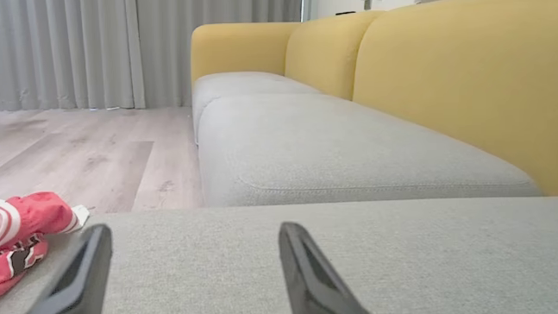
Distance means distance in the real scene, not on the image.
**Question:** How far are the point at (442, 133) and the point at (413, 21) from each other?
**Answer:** Roughly 416 mm.

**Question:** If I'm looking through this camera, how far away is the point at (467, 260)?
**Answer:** Roughly 387 mm.

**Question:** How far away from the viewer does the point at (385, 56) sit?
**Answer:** Roughly 1566 mm.

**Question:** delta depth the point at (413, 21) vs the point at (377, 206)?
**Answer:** Roughly 907 mm.

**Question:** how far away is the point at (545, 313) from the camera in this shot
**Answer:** Roughly 321 mm.

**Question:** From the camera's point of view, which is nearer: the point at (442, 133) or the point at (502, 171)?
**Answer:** The point at (502, 171).

